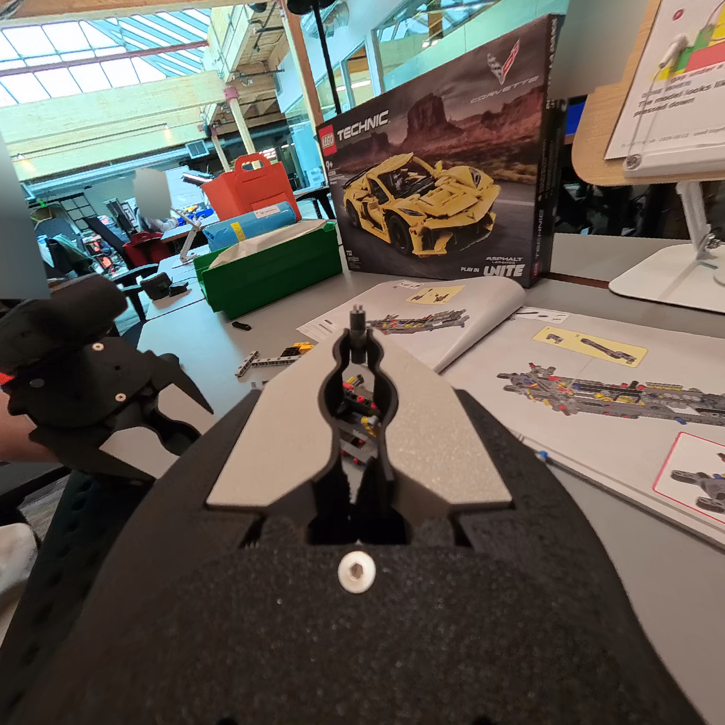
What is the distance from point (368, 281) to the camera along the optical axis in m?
0.591

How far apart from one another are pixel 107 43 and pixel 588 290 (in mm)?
7651

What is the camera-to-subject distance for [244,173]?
51.24 inches

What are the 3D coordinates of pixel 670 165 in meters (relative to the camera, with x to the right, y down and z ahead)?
(0.257, -0.165, 0.255)

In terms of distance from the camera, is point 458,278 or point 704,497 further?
point 458,278

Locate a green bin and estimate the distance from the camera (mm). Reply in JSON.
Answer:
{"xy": [275, 271], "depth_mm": 597}

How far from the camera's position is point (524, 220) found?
37.2cm

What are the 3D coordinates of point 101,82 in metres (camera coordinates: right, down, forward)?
(-4.217, -4.521, 4.905)

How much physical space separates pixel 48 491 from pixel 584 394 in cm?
206.3

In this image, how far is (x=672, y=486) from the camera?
17.5 cm

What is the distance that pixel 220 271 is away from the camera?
544 millimetres

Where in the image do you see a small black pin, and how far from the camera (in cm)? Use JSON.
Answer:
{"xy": [357, 325], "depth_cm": 13.4}

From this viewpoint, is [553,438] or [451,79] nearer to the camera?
[553,438]

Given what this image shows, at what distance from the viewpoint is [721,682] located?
117 millimetres

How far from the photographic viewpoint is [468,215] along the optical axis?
419 millimetres

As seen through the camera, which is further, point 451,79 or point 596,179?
point 451,79

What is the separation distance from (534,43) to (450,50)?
17.400 feet

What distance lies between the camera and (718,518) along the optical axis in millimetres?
157

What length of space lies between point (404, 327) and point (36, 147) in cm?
742.9
